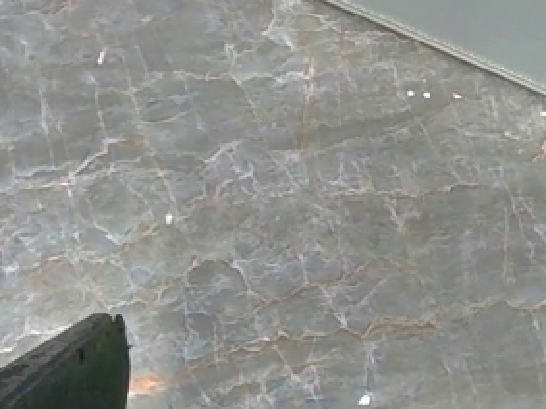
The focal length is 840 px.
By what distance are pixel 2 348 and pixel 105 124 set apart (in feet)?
0.311

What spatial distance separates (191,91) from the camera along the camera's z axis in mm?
350

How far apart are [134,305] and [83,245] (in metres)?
0.030

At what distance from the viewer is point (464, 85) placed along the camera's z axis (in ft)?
1.187

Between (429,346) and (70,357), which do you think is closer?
(70,357)

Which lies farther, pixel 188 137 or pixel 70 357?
pixel 188 137

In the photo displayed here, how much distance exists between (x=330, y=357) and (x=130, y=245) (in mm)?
91

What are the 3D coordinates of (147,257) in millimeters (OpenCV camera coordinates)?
(-48, 21, 336)

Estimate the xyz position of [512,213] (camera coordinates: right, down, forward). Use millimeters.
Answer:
(104, 4, 352)

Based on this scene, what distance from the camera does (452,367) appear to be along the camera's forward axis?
1.106 feet

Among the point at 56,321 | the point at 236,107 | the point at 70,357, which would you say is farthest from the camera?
the point at 236,107

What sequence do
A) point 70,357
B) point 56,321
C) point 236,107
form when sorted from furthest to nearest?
point 236,107 > point 56,321 > point 70,357

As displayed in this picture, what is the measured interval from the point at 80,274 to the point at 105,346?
0.200 meters

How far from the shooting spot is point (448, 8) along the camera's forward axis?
32.6cm

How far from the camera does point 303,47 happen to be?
35.8cm

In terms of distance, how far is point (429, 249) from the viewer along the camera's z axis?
1.135 ft

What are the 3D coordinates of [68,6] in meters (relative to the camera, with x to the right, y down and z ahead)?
(-0.082, -0.080, 0.353)

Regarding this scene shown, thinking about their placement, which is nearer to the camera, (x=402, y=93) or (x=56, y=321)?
(x=56, y=321)

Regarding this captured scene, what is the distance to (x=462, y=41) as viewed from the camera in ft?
1.139

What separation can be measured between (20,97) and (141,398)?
0.128 meters

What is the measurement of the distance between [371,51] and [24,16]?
143 millimetres

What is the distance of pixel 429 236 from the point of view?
347 mm

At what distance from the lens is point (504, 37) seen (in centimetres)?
33.1
